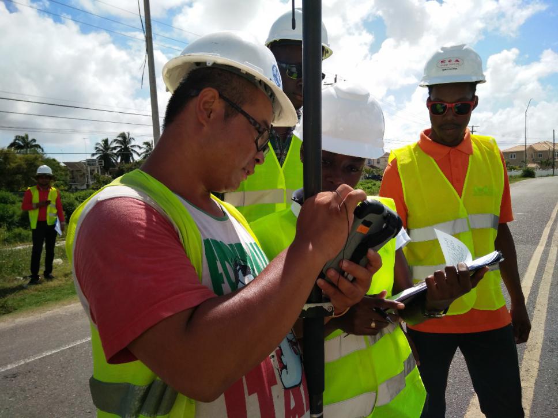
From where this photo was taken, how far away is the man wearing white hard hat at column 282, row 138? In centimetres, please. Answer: 234.7 cm.
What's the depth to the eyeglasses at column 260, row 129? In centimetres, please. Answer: 127.4 cm.
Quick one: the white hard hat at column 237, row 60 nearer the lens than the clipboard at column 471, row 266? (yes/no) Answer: Yes.
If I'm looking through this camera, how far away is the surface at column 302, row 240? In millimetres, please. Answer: 1068 mm.
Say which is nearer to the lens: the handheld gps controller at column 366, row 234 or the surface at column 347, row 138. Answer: The handheld gps controller at column 366, row 234.
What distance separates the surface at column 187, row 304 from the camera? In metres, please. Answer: 0.994 m.
